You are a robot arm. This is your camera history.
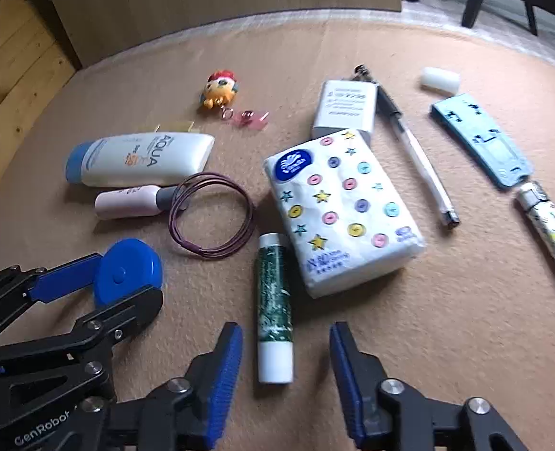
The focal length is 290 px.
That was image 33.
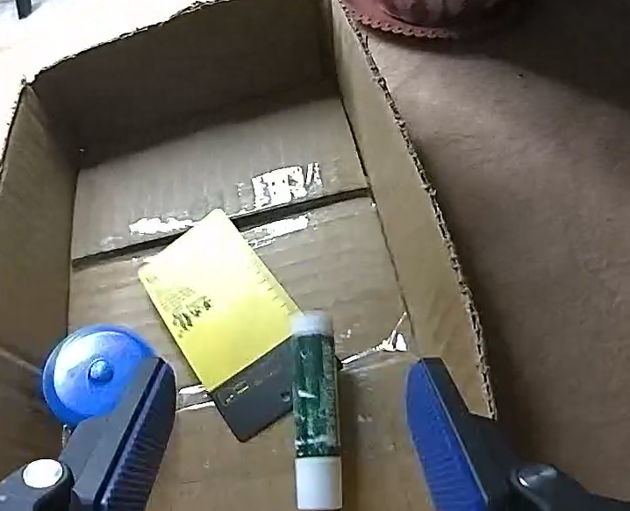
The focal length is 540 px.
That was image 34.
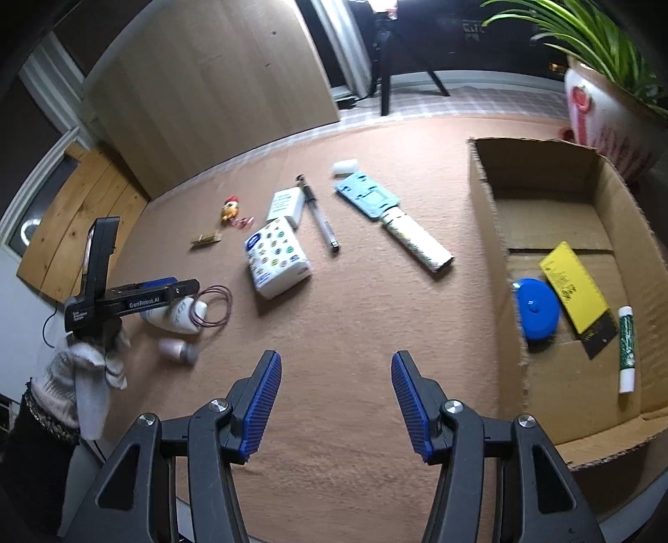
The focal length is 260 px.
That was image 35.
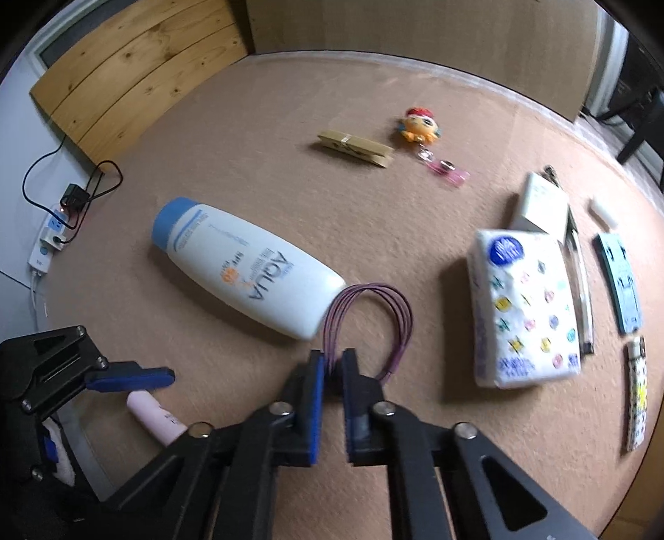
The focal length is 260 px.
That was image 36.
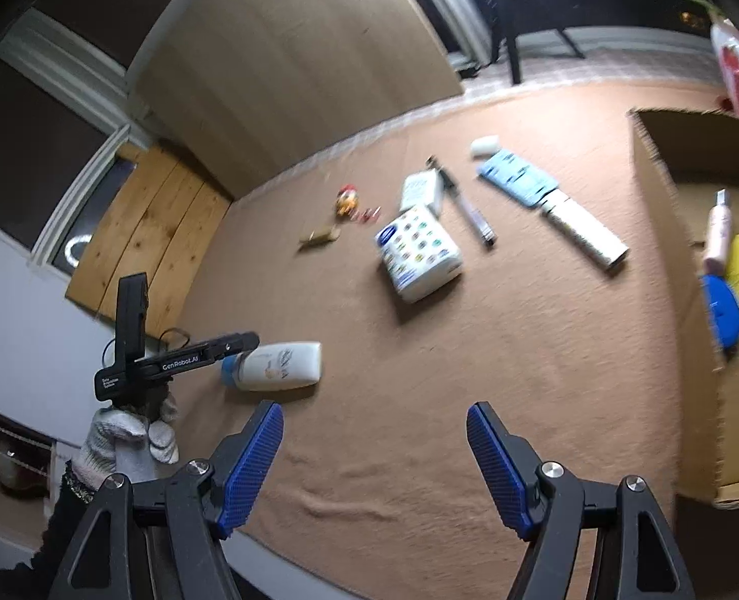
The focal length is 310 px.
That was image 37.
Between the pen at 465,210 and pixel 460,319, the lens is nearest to pixel 460,319.
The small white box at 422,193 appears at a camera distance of 279 mm.
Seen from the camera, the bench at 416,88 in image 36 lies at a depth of 219 mm.
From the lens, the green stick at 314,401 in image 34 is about 177 mm away.
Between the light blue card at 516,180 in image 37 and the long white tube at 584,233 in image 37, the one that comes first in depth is the long white tube.
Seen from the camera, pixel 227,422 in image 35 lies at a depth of 71 mm.
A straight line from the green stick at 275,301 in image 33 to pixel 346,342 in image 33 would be 41 mm long.
